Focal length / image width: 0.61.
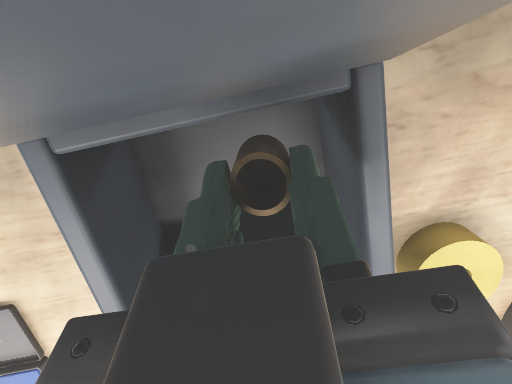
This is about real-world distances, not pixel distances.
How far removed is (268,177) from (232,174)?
0.131ft

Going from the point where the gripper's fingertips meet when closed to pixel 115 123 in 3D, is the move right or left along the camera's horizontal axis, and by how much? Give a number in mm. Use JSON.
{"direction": "left", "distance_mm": 66}

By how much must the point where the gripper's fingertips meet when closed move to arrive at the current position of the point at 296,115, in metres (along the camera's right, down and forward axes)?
(0.027, -0.050, 0.079)

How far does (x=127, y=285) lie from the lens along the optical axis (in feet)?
0.62

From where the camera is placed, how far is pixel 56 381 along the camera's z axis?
0.07 meters

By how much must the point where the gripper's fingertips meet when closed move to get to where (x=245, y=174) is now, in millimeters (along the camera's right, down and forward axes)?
(-9, -2, 18)

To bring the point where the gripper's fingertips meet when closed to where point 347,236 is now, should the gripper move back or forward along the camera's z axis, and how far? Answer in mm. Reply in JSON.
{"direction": "back", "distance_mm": 63}

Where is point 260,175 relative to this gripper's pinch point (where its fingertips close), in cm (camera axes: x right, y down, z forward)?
(-0.1, -0.2, 2.0)

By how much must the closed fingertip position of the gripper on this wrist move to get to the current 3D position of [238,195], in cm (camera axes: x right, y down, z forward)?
(-1.1, 0.9, -1.2)

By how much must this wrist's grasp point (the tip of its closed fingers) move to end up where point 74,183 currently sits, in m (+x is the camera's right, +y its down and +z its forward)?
(-0.094, 0.003, 0.001)

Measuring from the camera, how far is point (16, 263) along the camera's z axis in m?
0.30

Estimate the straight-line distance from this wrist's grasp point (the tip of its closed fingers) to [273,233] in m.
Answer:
0.12

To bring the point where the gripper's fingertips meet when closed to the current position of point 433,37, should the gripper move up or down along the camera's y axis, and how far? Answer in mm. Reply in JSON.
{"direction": "up", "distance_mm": 36}

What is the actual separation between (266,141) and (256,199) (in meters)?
0.03

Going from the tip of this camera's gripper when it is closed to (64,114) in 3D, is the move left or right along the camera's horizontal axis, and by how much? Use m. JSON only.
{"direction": "left", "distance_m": 0.053}

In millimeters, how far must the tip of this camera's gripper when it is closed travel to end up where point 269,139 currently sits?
19

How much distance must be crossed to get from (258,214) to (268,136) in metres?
0.04

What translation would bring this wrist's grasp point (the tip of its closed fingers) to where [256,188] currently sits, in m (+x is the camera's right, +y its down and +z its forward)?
(-0.003, 0.006, 0.013)

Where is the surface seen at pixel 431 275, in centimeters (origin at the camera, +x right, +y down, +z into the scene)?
(3.8, 1.8, 6.8)

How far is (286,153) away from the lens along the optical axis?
161mm
